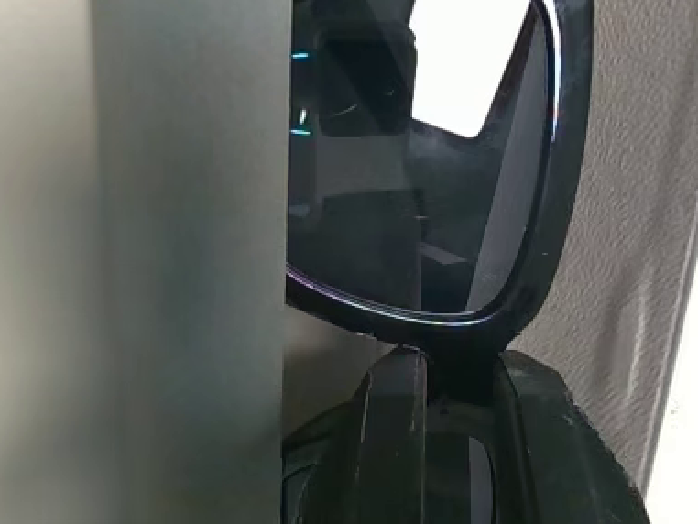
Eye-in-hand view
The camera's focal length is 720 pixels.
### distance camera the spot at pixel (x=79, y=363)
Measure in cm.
12 cm

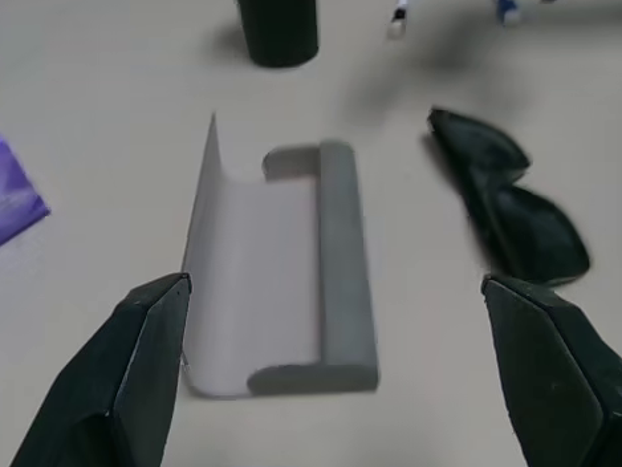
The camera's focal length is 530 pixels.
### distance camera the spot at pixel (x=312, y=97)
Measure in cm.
40 cm

